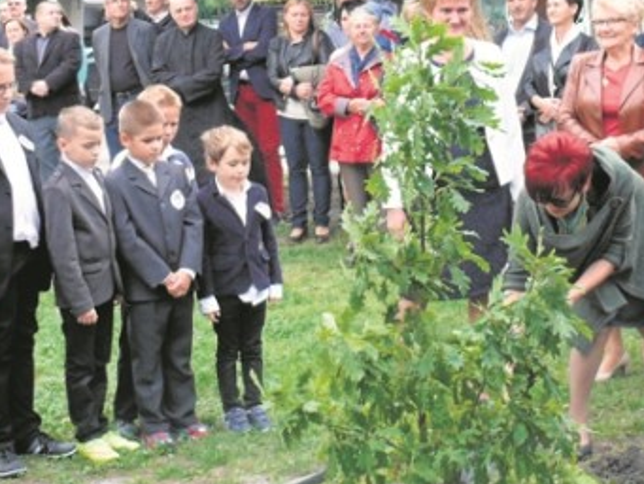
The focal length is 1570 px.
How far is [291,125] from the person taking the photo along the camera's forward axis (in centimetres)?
1324

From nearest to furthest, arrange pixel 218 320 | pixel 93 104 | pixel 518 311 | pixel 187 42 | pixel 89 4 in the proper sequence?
1. pixel 518 311
2. pixel 218 320
3. pixel 187 42
4. pixel 93 104
5. pixel 89 4

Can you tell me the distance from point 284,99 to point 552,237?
714cm

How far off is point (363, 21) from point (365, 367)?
258 inches

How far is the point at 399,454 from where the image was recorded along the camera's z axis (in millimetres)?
5211

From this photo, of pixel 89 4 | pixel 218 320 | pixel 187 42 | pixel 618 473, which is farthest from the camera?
pixel 89 4

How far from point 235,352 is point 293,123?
18.5 feet

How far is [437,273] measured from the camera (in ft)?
17.3

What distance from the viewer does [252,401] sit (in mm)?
7877

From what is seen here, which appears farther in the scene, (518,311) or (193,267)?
(193,267)

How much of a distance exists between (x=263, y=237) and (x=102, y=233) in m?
0.82

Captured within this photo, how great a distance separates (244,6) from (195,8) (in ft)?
2.36

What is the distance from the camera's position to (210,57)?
13220 mm

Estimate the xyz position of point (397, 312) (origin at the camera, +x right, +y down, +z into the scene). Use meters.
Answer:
(0.25, 0.24, 5.27)

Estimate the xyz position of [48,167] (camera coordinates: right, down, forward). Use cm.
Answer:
(-239, -65, 1397)

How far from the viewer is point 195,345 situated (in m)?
9.45

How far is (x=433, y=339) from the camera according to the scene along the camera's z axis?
520 centimetres

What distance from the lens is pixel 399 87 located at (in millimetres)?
5082

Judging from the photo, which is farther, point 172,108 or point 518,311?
point 172,108

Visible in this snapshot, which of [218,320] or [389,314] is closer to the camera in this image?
[389,314]

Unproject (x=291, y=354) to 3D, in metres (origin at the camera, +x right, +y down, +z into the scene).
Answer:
(-0.17, 0.64, 8.91)

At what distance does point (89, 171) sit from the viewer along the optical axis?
7355 millimetres

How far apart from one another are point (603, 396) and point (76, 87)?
7626 millimetres
